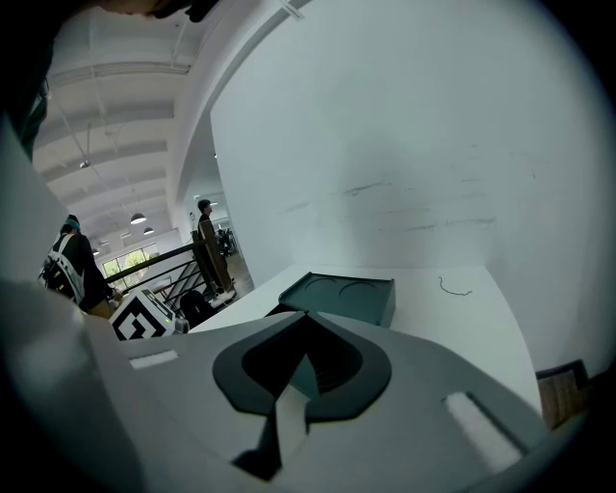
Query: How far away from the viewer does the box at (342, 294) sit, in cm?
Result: 31.2
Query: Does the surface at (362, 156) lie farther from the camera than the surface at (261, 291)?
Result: no
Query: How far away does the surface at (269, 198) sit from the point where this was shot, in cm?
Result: 70.7
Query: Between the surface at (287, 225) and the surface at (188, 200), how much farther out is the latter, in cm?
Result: 251.2
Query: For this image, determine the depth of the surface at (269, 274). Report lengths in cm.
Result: 94.4
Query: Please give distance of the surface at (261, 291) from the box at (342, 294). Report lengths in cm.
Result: 36.4
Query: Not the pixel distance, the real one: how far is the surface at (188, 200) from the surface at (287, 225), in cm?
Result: 419.2
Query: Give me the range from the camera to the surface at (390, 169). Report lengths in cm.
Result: 37.0
